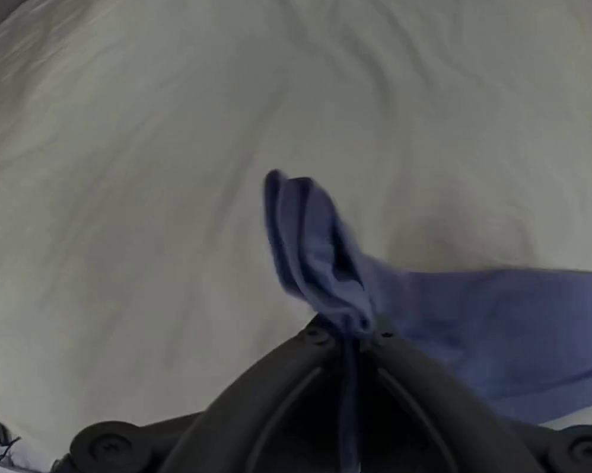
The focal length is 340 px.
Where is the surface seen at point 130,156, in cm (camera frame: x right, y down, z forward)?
(-16.0, -6.8, 29.4)

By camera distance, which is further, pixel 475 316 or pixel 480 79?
pixel 480 79

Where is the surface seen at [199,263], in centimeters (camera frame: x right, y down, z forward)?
(-7.6, 2.3, 26.1)

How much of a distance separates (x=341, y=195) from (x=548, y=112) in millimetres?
325

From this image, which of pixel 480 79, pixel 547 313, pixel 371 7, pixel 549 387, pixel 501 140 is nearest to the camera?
pixel 549 387

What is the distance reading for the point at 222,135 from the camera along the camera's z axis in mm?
306

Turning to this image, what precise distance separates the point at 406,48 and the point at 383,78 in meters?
0.075

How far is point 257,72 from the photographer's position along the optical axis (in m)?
0.339

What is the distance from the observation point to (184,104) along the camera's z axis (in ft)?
1.047

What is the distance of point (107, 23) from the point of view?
1.227ft

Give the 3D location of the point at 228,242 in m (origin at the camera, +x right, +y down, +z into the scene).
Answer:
(-0.054, 0.005, 0.269)

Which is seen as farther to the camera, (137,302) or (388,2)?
(388,2)

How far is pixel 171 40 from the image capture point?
0.357 metres

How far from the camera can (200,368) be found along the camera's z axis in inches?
9.16

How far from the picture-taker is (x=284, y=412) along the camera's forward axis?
0.233 ft

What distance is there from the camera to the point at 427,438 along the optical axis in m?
0.062

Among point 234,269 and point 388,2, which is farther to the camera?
point 388,2

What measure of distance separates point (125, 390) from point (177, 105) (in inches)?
10.45

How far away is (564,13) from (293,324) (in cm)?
87.0

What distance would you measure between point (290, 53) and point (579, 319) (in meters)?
0.420

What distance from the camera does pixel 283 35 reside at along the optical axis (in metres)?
0.363

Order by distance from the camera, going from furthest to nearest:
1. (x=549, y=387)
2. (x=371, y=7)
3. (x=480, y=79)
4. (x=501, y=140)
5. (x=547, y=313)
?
1. (x=371, y=7)
2. (x=480, y=79)
3. (x=501, y=140)
4. (x=547, y=313)
5. (x=549, y=387)

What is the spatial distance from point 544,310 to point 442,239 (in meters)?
0.117
